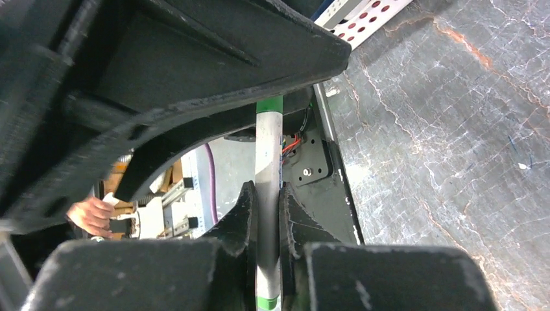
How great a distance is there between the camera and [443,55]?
0.248m

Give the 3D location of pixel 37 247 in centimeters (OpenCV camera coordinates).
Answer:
(-10.4, 4.0, 12.3)

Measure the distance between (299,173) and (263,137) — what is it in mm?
271

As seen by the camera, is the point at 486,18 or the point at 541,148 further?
the point at 486,18

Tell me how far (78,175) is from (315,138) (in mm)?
308

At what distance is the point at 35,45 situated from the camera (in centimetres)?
7.2

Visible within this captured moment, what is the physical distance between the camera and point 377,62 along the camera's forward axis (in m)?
0.302

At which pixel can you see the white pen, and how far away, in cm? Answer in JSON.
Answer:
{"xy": [268, 149], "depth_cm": 12.9}

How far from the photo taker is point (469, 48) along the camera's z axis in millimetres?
231

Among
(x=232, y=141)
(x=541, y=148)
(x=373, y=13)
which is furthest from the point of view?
(x=232, y=141)

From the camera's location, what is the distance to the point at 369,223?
31.2cm

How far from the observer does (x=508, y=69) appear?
0.211 metres

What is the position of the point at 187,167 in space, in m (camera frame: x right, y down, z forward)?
(-0.247, 0.032, 0.800)

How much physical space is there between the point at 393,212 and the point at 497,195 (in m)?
0.092

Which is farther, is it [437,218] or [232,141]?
[232,141]

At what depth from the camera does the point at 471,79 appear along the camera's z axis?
230mm

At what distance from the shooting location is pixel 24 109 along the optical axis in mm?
72
